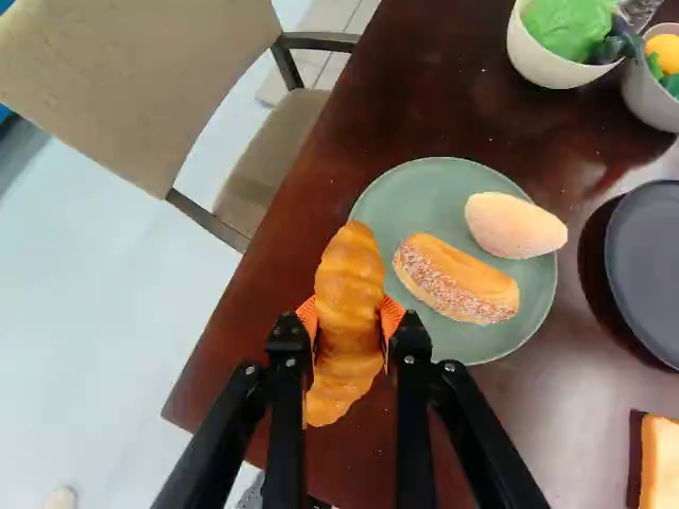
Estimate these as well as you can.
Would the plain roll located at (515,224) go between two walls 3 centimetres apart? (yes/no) no
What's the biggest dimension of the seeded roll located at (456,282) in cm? 13.2
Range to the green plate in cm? 33.4
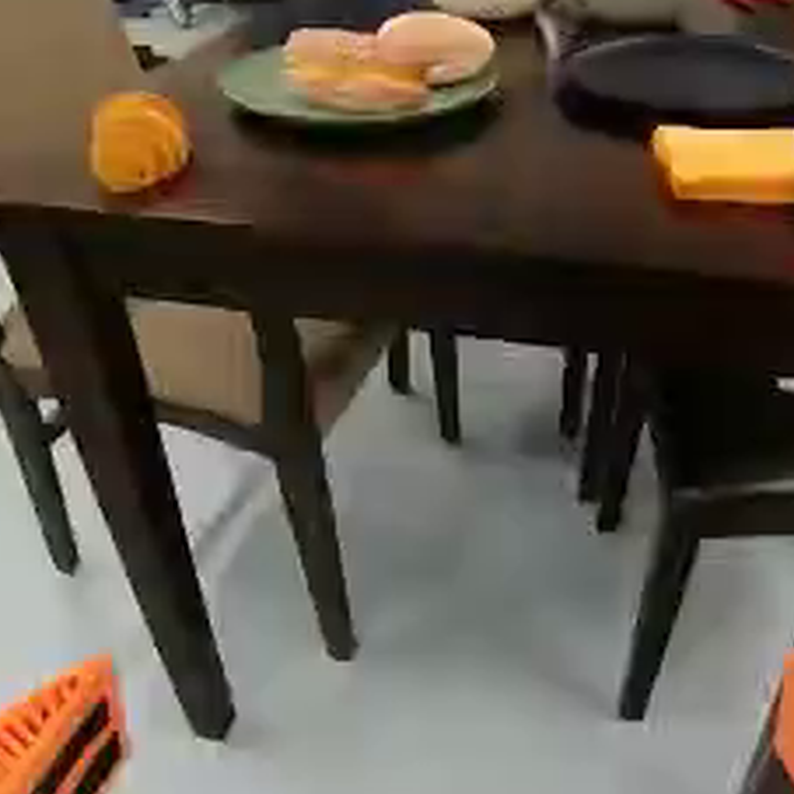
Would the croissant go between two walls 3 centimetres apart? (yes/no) no
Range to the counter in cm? 56.9
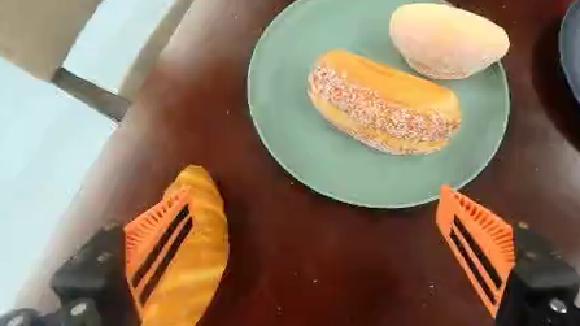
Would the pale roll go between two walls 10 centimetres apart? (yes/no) yes
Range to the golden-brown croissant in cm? 22.9
